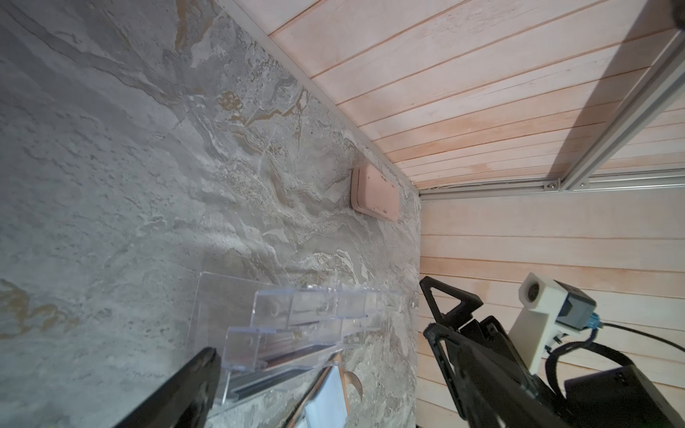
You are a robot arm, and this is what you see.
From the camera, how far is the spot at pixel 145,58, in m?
approx. 0.158 metres
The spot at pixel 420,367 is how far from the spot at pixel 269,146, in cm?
approx. 83.8 centimetres
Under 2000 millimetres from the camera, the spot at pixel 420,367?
yes
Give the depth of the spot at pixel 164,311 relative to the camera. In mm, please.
approx. 165 millimetres
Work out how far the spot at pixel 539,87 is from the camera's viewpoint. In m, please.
approx. 0.349 metres
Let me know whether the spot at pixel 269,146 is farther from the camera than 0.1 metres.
yes
